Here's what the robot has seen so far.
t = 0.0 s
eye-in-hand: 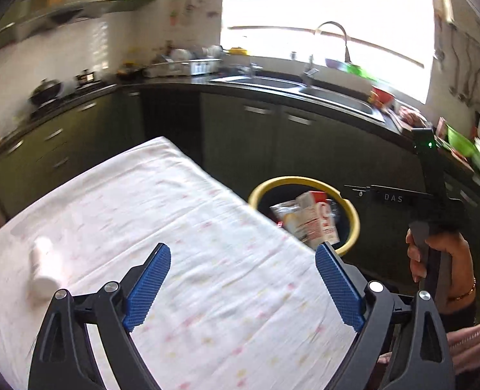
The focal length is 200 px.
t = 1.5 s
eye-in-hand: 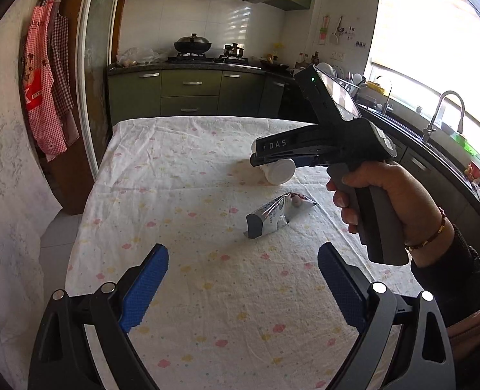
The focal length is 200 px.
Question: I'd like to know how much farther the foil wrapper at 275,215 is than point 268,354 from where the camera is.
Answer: 0.089 m

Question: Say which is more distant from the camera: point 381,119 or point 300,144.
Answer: Point 381,119

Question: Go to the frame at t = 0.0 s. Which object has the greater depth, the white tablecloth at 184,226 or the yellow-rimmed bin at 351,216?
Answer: The yellow-rimmed bin

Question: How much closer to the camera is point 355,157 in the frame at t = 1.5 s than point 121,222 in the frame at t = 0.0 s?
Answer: 0.135 m

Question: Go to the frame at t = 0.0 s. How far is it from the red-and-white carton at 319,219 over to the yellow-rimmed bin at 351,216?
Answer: 0.086 m

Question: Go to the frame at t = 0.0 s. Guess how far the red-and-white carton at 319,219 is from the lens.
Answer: 0.353 m

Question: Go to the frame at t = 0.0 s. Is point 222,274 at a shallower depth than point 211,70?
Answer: Yes

